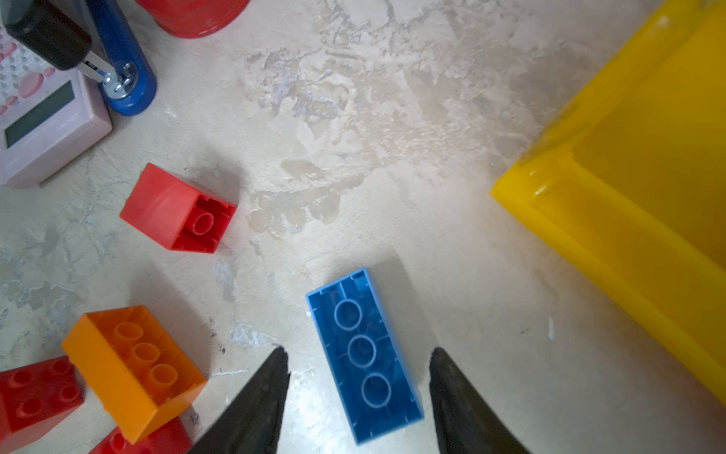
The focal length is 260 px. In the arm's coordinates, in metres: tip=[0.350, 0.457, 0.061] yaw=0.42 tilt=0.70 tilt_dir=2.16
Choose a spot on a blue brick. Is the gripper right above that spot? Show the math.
Blue brick: at (363, 353)
Going straight down, the gripper lands at: (368, 351)
Gap right in the picture: about -0.003 m
Gap up in the picture: about -0.001 m
Picture right, in the arm's axes = (cos(yaw), sin(yaw)) = (cos(0.42), sin(0.42)) = (0.913, 0.408)
Picture up, in the arm's axes = (-sin(yaw), cos(yaw)) = (-0.408, 0.913)
Move = gap right * picture right + gap up * picture up = -0.003 * (0.913, 0.408) + (-0.001) * (-0.408, 0.913) = (-0.002, -0.002) m
New position = tip + move = (0.350, 0.457) + (-0.002, -0.002) = (0.348, 0.455) m
Distance to move = sqrt((-0.002)^2 + (-0.002)^2) = 0.003 m
Lined up (within 0.02 m)? 0.003 < 0.02, so yes
